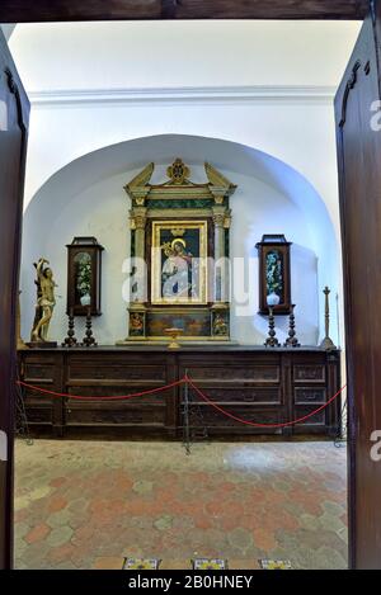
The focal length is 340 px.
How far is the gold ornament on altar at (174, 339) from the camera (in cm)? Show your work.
Edges: (173, 327), (173, 349)
Real size ≈ 30.5 cm
Apparent size = 349 - 327 = 22 px
Distance from the camera = focal length · real size / apparent size = 340 · 30.5 / 22 = 471.4 cm
